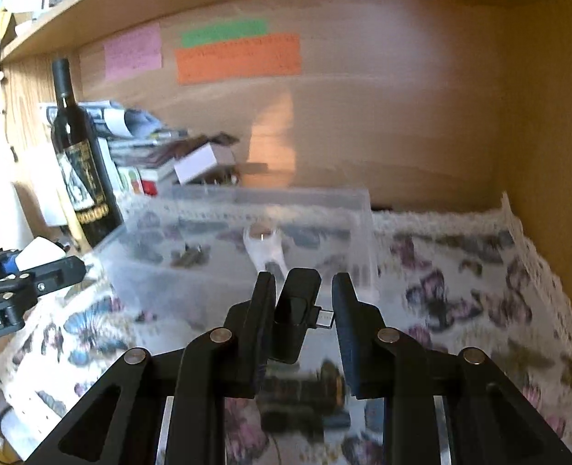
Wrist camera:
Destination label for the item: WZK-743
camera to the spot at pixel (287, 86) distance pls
Roughly 36.9 cm.
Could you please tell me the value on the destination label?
WZK-743
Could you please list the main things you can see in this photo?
Clear bin, dark bottle, sticky notes, floral cloth, papers, black gripper, small black object
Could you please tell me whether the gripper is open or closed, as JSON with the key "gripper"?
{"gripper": "closed"}
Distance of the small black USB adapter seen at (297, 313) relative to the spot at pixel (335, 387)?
They're about 10.6 cm apart.
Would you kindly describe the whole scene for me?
A black gripper reaches over a table covered with a floral cloth, with a small black object that has a metal tip between its fingers. Behind it sits a clear plastic bin with a few items inside, next to a dark bottle and a pile of papers and other things. Colourful paper notes are stuck to the wooden panel at the back.
